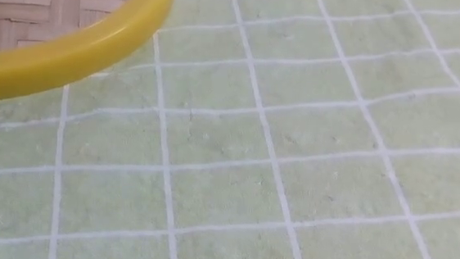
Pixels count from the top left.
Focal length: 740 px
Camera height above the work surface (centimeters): 22
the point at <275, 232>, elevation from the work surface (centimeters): 0
